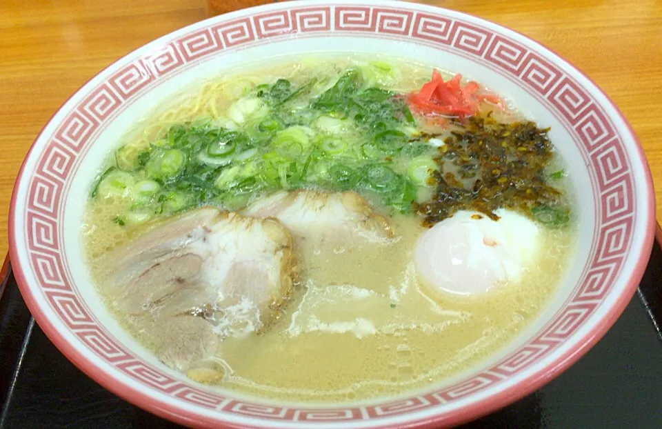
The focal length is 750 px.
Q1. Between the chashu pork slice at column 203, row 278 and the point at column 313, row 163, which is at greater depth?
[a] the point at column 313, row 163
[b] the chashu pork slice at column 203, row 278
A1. [a]

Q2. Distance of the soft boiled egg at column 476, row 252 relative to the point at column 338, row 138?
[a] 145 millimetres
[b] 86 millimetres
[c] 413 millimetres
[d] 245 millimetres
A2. [b]

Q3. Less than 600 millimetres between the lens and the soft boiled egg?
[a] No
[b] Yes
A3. [b]

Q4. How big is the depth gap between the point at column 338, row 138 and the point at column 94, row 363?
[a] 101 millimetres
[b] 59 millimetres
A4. [a]

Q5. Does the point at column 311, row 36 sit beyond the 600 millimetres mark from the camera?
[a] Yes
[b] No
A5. [b]

